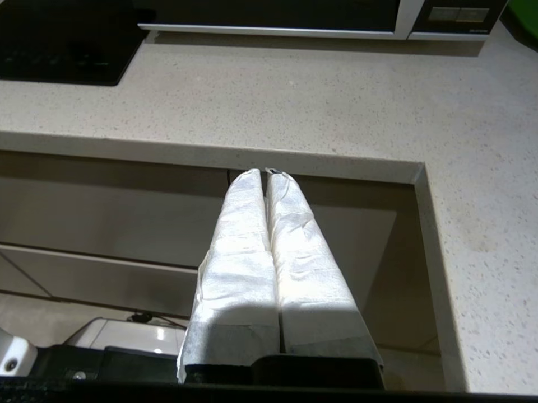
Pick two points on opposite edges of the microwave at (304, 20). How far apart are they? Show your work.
Physical size ≈ 46.6 cm
Endpoints: (138, 20), (496, 20)
Apparent size = 496 - 138 = 358 px
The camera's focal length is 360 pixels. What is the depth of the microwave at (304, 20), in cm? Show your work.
Depth = focal length × physical size / apparent size = 360 × 46.6 / 358 = 46.9 cm
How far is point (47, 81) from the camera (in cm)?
51.8
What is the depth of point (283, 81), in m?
0.461
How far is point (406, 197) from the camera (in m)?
0.426
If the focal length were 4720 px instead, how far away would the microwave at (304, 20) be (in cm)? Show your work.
Depth = focal length × physical size / apparent size = 4720 × 46.6 / 358 = 614.4 cm
